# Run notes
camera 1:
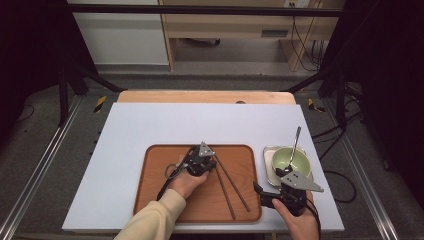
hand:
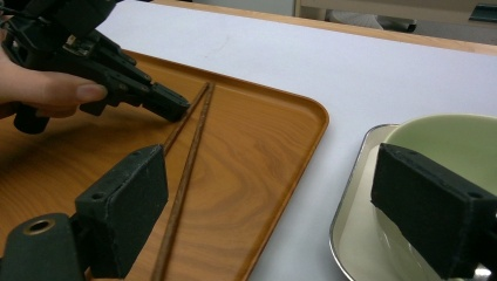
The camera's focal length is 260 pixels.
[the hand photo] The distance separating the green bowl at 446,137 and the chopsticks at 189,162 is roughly 0.19 m.
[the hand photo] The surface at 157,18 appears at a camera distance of 0.51 m.
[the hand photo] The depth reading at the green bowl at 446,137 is 0.16 m.
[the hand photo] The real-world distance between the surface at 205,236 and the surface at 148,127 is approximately 0.13 m.
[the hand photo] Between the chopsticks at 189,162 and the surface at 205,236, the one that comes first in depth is the surface at 205,236.
